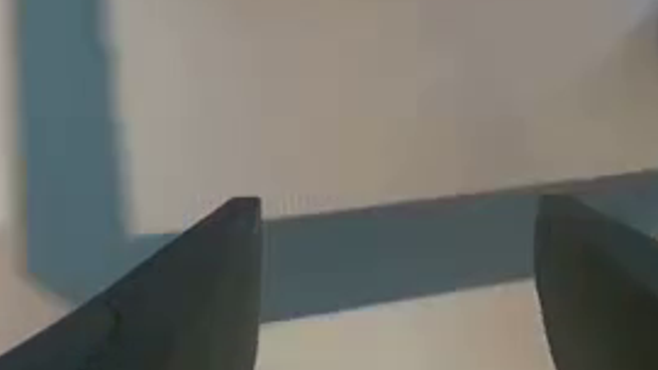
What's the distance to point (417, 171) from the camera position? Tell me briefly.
Point (417, 171) sits 22.0 centimeters from the camera.
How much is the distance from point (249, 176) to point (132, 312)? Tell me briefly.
The Euclidean distance from point (249, 176) to point (132, 312) measures 13.8 centimeters.
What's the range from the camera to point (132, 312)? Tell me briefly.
Point (132, 312) sits 7.1 centimeters from the camera.
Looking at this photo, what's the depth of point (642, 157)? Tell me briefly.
Point (642, 157) sits 23.8 centimeters from the camera.
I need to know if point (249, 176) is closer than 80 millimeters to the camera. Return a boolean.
false
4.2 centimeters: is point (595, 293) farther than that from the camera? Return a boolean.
true
